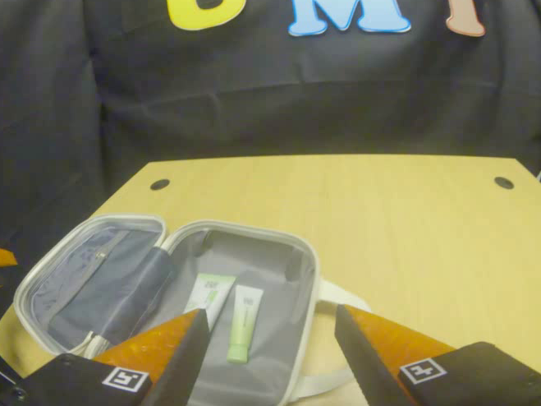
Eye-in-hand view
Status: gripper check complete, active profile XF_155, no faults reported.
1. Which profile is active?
XF_155
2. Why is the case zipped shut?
It isn't; the case is open.
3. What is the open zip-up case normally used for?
It is normally used for storing and carrying small items such as toiletries.
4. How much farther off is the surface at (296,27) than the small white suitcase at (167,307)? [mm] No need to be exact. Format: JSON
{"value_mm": 280}
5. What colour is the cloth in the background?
The cloth in the background is black.
